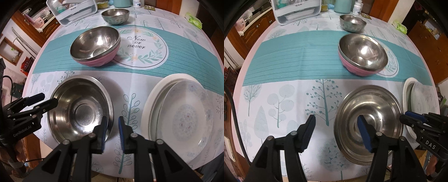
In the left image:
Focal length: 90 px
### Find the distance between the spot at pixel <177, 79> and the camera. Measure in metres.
0.151 m

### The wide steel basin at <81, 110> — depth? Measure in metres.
0.184 m

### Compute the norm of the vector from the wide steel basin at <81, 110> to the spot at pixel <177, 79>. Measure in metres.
0.234 m

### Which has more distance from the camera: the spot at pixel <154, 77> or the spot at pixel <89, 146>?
the spot at pixel <154, 77>

